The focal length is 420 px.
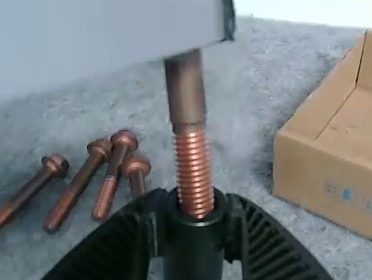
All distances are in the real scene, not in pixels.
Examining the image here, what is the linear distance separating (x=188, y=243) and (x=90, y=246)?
1.12 inches

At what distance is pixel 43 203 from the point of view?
0.288 metres

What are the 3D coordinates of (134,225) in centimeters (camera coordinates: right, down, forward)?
(-1.3, 2.2, 11.0)

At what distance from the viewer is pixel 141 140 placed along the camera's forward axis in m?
0.328

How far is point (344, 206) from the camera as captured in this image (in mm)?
233

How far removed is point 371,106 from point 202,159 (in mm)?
256

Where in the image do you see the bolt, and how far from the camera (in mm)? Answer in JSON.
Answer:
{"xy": [184, 99], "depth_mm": 112}

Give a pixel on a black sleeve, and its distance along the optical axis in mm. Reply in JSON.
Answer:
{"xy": [191, 257], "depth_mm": 118}

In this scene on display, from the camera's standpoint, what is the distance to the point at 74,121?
0.357m

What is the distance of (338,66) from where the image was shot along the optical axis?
11.19 inches

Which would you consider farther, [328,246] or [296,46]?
[296,46]

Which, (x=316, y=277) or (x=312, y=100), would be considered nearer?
(x=316, y=277)

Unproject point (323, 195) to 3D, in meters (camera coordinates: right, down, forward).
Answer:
(0.079, 0.032, 0.238)

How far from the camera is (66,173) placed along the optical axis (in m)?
0.306

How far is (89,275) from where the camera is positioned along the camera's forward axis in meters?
0.091

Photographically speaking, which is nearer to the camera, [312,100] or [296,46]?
[312,100]

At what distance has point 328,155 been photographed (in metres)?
0.219

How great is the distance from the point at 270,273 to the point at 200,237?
0.027 meters

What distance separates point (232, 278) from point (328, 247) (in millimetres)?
58
